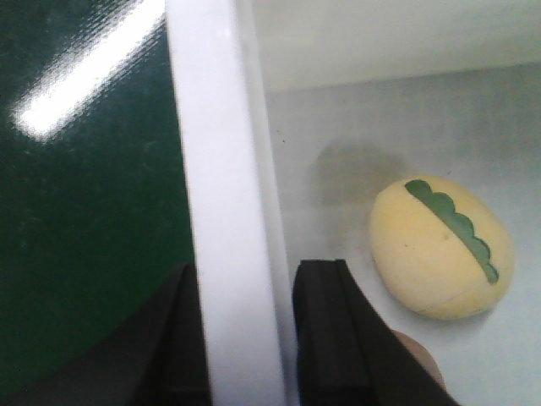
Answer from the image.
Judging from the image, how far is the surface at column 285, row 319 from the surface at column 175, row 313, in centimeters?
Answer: 2.2 centimeters
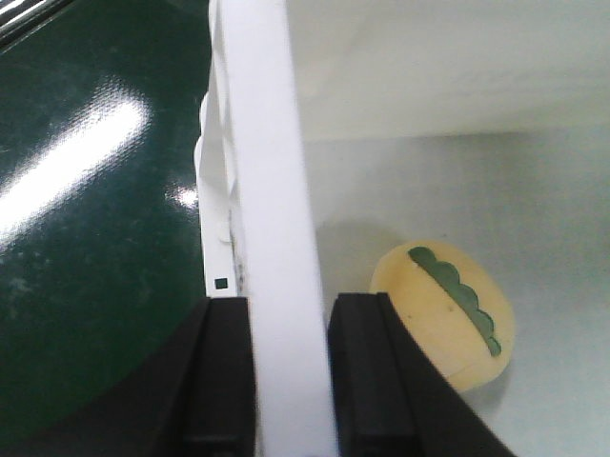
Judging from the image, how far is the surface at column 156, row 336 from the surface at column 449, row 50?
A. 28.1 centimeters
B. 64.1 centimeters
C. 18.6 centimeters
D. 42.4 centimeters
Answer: A. 28.1 centimeters
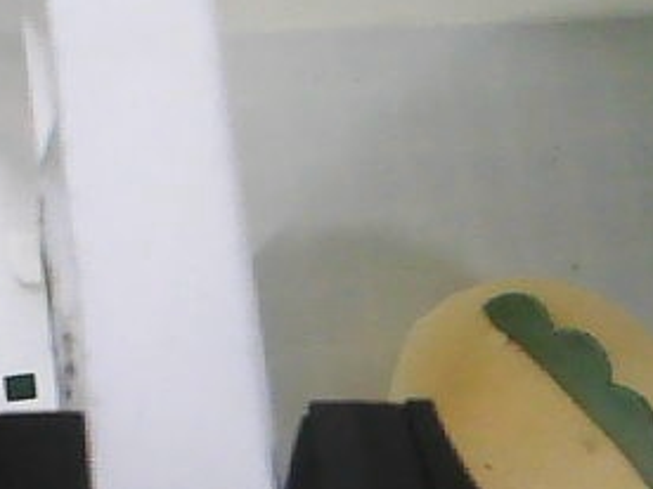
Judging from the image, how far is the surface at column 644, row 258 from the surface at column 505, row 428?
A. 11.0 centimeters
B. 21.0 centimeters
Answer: A. 11.0 centimeters
